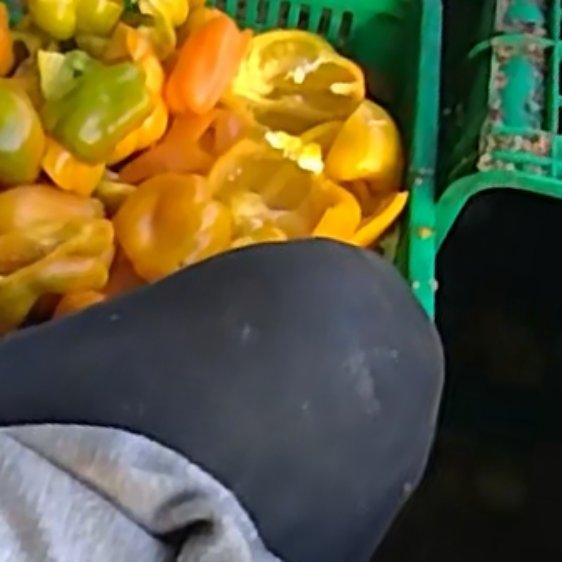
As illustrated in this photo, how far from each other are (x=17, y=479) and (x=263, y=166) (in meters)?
0.34

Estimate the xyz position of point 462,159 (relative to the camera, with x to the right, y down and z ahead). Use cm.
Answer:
(11.2, -7.5, 63.6)

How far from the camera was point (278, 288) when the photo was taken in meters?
0.41

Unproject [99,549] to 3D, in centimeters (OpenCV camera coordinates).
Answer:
(-5.9, 8.6, 35.2)

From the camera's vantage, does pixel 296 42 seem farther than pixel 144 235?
Yes

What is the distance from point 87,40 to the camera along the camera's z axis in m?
0.74

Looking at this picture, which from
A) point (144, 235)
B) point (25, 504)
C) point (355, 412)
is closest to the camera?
point (25, 504)

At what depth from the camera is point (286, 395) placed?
1.286 ft

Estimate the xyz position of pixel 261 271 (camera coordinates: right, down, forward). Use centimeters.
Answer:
(-0.8, -0.4, 41.9)

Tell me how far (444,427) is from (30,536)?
2.015 ft

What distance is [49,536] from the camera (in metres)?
0.35

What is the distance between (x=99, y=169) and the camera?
66.3cm

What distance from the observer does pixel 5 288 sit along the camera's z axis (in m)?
0.58

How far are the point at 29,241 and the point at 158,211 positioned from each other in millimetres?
77

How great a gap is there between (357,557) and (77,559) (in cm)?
13.0

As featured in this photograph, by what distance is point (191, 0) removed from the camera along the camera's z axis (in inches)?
29.26

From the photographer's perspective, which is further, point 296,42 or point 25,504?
point 296,42

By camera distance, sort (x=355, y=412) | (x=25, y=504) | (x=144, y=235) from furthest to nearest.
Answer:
(x=144, y=235) → (x=355, y=412) → (x=25, y=504)

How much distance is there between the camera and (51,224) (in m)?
0.63

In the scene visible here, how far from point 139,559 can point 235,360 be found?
79 millimetres

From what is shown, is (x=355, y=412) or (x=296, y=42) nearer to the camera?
(x=355, y=412)

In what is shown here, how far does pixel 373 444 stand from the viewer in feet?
1.35

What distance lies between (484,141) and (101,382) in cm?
32.8
